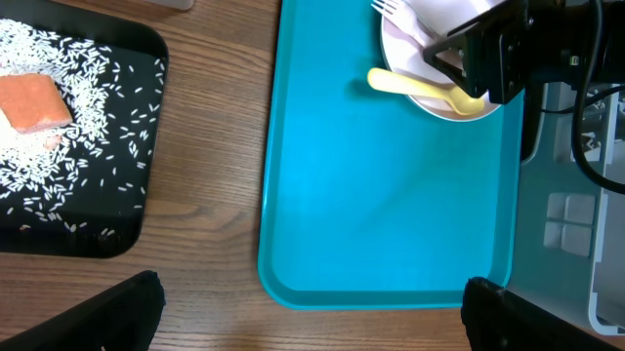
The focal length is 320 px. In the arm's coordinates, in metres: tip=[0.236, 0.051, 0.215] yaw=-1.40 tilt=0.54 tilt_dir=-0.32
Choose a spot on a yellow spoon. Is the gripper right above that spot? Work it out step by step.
Yellow spoon: pixel (389, 82)
Going straight down, the gripper lands at: (250, 212)
Error right in the image ≈ 0.129 m
Error up in the image ≈ 0.129 m
Image right, in the arm's axes = (cos(yaw), sin(yaw)) = (cos(-1.40), sin(-1.40)) = (0.170, -0.985)
Image up, in the arm's axes = (-sin(yaw), cos(yaw)) = (0.985, 0.170)
Move = error right × image right + error up × image up = 0.129 × (0.170, -0.985) + 0.129 × (0.985, 0.170) = (0.149, -0.105) m
New position = tip + move = (0.236, 0.051) + (0.149, -0.105) = (0.385, -0.054) m
Length of the move = √(0.149² + (-0.105)²) = 0.182 m
Lined up (within 0.02 m)? 0.182 ≥ 0.02, so no
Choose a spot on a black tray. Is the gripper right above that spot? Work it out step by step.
Black tray: pixel (101, 206)
Going straight down, the gripper lands at: (250, 212)
Error right in the image ≈ -0.130 m
Error up in the image ≈ 0.008 m
Image right, in the arm's axes = (cos(yaw), sin(yaw)) = (cos(-1.40), sin(-1.40)) = (0.170, -0.985)
Image up, in the arm's axes = (-sin(yaw), cos(yaw)) = (0.985, 0.170)
Move = error right × image right + error up × image up = -0.130 × (0.170, -0.985) + 0.008 × (0.985, 0.170) = (-0.014, 0.129) m
New position = tip + move = (0.236, 0.051) + (-0.014, 0.129) = (0.222, 0.180) m
Length of the move = √((-0.014)² + 0.129²) = 0.130 m
Lined up (within 0.02 m)? 0.130 ≥ 0.02, so no
